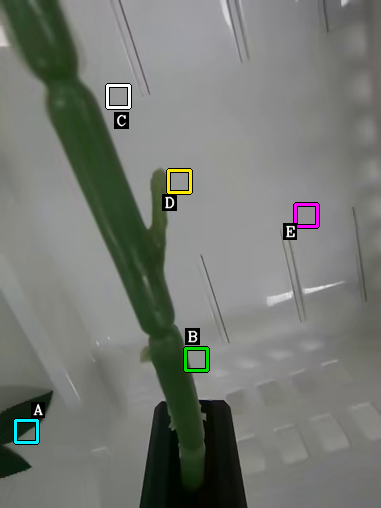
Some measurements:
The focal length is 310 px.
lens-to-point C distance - 18.5 cm.
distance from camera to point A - 26.6 cm.
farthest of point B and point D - Point B.
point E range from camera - 21.1 cm.
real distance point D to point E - 8.8 cm.
